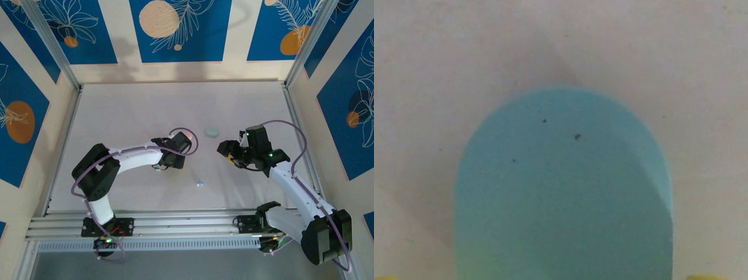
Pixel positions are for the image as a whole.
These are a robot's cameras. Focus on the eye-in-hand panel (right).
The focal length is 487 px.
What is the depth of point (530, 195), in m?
0.086
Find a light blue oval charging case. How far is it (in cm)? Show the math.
Pixel: (567, 258)
Opposite edges: (454, 243), (673, 243)
Span in pixels = 673 - 454 = 219 px
Actual span: about 3.9 cm
Distance from the camera = focal length * actual span / span in pixels = 487 * 3.9 / 219 = 8.7 cm
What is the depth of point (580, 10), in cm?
10.7
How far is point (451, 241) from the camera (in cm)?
11.3
